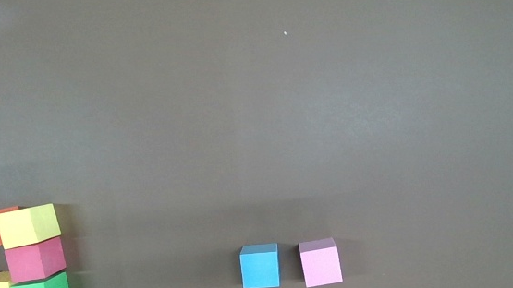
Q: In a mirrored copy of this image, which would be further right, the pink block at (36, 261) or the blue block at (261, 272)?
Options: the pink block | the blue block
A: the pink block
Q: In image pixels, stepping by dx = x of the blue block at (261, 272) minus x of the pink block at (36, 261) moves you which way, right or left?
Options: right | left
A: right
